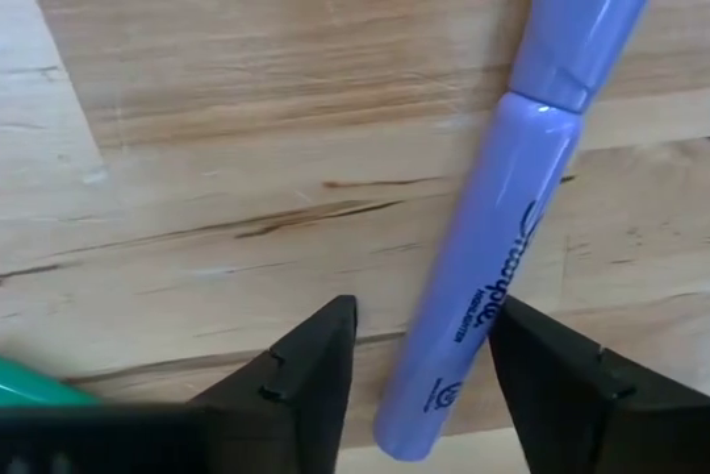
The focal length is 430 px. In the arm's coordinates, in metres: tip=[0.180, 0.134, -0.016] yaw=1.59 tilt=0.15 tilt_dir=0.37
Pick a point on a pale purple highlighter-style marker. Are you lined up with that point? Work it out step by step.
Pale purple highlighter-style marker: pixel (509, 225)
Where the gripper would land: (426, 309)
Offset right in the image ~ 0.014 m
Offset up in the image ~ 0.030 m
Image right, in the arm's axes = (cos(yaw), sin(yaw)) = (cos(1.59), sin(1.59)) = (-0.019, 1.000)
Image up, in the arm's axes = (-sin(yaw), cos(yaw)) = (-1.000, -0.019)
Move = offset right * image right + offset up * image up = 0.014 * (-0.019, 1.000) + 0.030 * (-1.000, -0.019) = (-0.030, 0.013) m
New position = tip + move = (0.180, 0.134) + (-0.030, 0.013) = (0.150, 0.147) m
Distance to move = sqrt((-0.030)**2 + 0.013**2) = 0.033 m
Lined up (within 0.02 m)? 0.033 >= 0.02, so no
